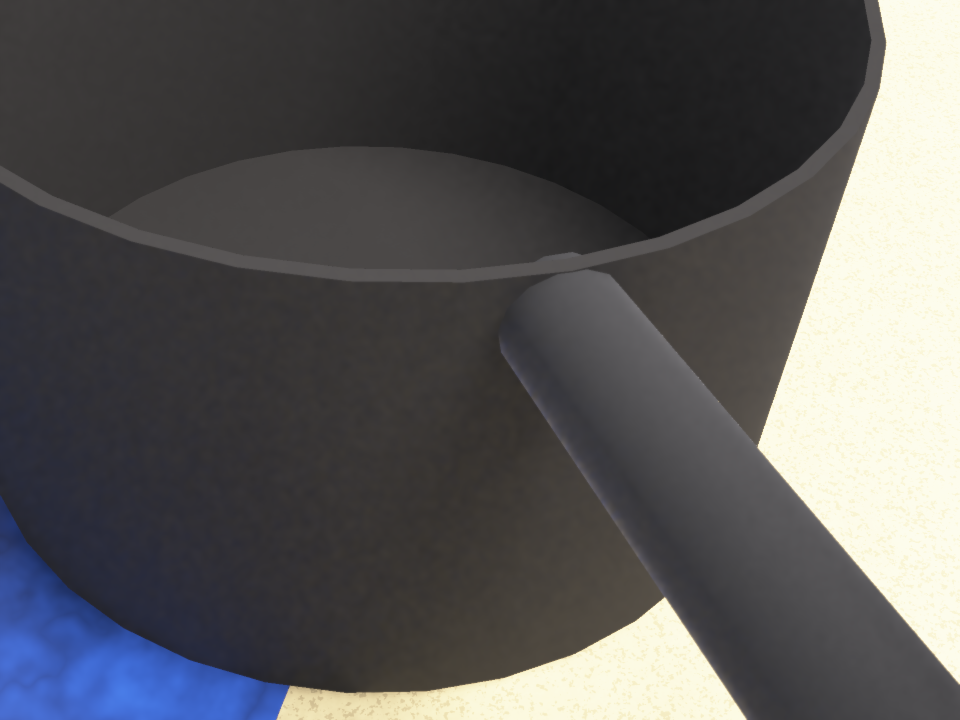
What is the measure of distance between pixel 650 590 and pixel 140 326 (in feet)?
0.438

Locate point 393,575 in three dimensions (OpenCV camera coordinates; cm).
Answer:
(-1.6, 4.1, 27.1)

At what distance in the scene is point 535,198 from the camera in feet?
1.381

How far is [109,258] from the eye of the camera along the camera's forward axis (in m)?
0.226

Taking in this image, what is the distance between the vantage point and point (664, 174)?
39.6 centimetres

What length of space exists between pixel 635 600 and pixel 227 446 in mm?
106

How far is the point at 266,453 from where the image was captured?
0.248m

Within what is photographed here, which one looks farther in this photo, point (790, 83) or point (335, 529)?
point (790, 83)

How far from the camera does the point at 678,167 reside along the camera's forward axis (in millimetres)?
390

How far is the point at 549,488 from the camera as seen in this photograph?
10.31 inches

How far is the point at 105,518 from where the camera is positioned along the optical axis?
279 mm

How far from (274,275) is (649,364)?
59mm

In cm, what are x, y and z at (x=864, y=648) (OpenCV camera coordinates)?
(4.2, 3.1, 15.5)

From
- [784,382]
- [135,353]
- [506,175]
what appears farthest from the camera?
[506,175]

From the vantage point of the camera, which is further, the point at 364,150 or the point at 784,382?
the point at 364,150

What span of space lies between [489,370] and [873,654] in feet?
0.311

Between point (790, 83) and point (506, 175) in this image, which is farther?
point (506, 175)

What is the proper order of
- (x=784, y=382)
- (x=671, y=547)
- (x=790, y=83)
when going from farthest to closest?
(x=784, y=382), (x=790, y=83), (x=671, y=547)

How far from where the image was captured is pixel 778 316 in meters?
0.276

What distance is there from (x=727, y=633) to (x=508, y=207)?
10.31 inches

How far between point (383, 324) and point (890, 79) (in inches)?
12.75

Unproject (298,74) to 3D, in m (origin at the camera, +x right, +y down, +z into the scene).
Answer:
(-0.052, -0.082, 0.413)

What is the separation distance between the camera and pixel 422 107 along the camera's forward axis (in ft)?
1.393
